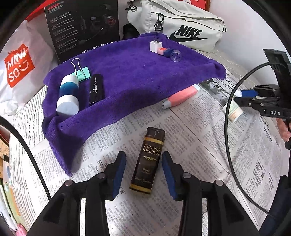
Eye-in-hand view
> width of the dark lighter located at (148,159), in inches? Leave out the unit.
0.9
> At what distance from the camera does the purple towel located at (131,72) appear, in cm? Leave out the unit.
19.8
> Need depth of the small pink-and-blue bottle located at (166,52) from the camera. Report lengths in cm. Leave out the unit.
22.3
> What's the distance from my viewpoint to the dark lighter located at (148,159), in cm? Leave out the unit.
11.5
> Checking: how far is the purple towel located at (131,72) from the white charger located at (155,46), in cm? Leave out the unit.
12.7
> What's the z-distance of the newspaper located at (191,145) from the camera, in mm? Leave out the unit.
132
